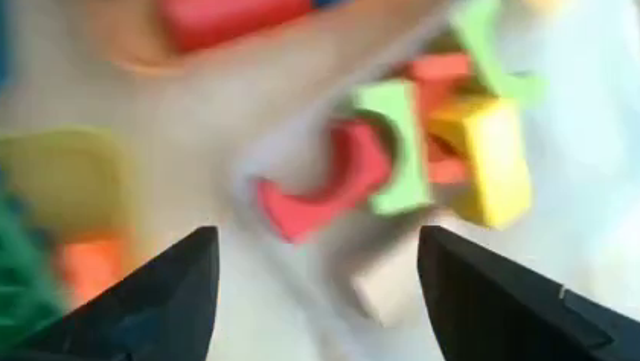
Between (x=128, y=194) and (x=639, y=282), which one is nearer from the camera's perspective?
(x=128, y=194)

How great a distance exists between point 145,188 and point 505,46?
211 mm

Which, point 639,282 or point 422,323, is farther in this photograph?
point 639,282

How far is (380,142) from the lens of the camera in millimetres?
246

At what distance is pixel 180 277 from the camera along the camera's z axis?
0.245 feet

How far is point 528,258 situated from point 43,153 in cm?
27.1

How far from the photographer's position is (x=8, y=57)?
0.647 feet

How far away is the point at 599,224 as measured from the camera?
1.073 feet

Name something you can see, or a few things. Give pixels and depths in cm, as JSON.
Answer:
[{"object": "blocks", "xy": [406, 151], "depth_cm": 24.4}]

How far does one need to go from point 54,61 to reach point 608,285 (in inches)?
13.78

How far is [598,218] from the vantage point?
12.84 inches

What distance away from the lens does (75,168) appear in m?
0.211

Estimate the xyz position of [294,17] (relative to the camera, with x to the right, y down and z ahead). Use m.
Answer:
(-0.012, -0.072, 0.217)

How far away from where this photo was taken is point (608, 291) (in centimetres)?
33.6

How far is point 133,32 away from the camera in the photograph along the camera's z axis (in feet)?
0.679

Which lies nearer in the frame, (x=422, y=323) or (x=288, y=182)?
(x=288, y=182)

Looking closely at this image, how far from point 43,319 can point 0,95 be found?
0.097m

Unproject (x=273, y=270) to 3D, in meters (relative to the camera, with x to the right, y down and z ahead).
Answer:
(-0.024, 0.045, 0.250)
